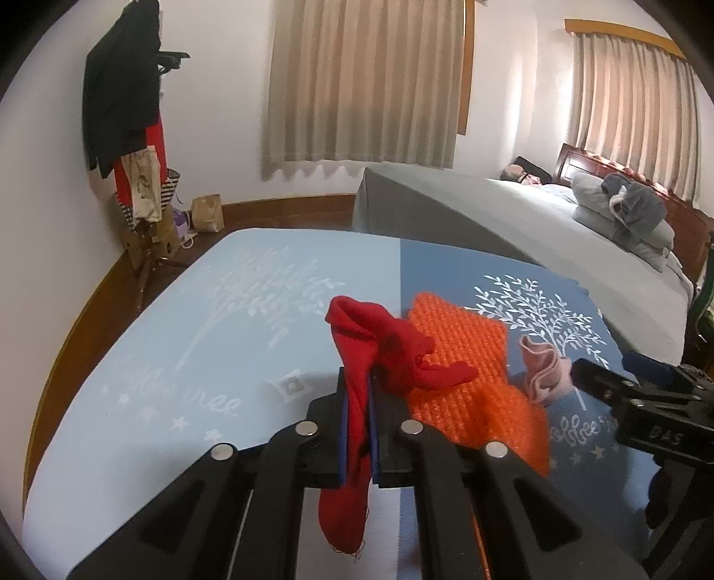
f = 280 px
For this image, is the camera closer to the surface at x=151, y=187 or not, when compared with the surface at x=411, y=83? Yes or no?
yes
So how far away from us is the surface at x=427, y=300 in this picture in centimetres? No need to be exact.
approx. 24 cm
Length of the straight line joining the surface at x=427, y=300 and the surface at x=411, y=83 in centimetres? No need to be exact.
approx. 213 cm
How far away from the viewer does the surface at x=378, y=392 sit in centimetres? No need to be exact.
approx. 10 cm
Is the surface at x=308, y=71 more in the foreground than the surface at x=195, y=225? Yes or no?
yes
What's the range from the camera to the surface at x=272, y=171 in centimetres? No need to be exact.
approx. 173 cm
Quick check: how far is the surface at x=308, y=71 from the surface at x=378, y=392 in centimetres? No need to be exact.
approx. 201 cm
The surface at x=272, y=171 to the surface at x=195, y=225, how far in centimetres? No need to be exact.
approx. 67 cm
